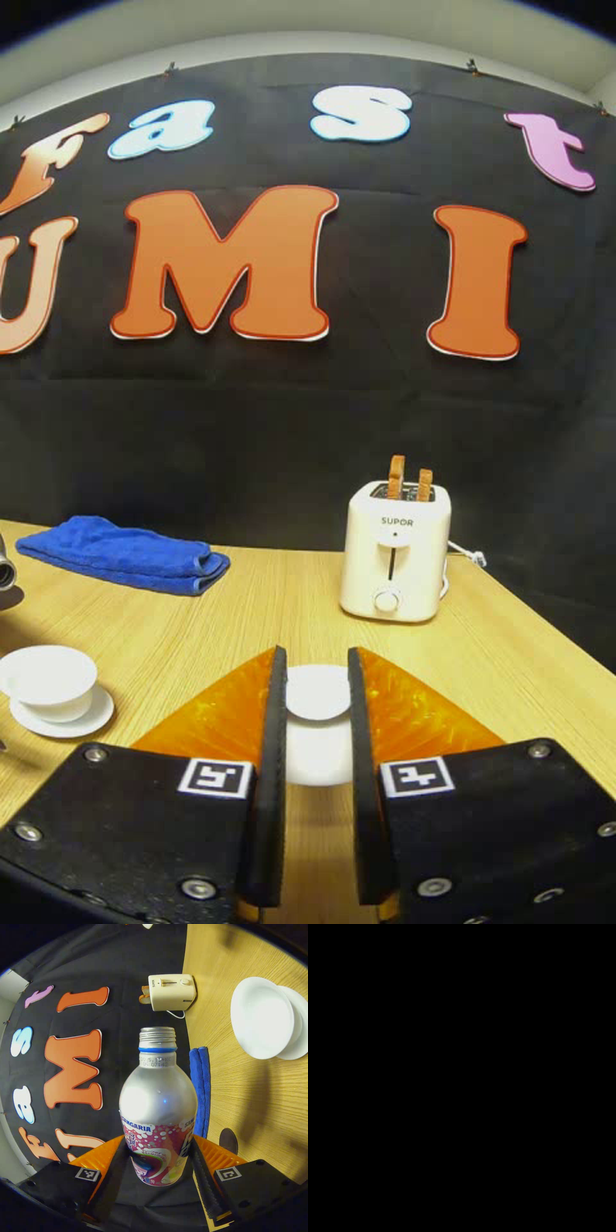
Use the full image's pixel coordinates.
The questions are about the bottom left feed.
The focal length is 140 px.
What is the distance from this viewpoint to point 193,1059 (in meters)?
0.405

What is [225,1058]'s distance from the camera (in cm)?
27.4

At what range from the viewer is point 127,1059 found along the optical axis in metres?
0.531

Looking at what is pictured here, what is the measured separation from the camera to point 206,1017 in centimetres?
34.6

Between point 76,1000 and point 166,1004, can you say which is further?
point 76,1000

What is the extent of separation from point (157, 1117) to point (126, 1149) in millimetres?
66

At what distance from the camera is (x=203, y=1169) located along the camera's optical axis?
73 mm

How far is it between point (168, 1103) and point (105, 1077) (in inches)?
18.76

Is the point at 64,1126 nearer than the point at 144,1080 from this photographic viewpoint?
No

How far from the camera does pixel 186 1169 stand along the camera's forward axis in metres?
0.510

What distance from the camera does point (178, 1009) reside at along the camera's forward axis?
473 millimetres

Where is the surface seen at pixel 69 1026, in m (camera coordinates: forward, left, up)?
(0.513, 0.401, 0.275)

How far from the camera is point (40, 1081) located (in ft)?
1.604

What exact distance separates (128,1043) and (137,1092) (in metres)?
0.487

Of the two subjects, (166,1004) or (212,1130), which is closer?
(212,1130)

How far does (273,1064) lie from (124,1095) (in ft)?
0.613

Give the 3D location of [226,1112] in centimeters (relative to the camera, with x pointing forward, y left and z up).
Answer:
(27.2, -16.4, -8.9)
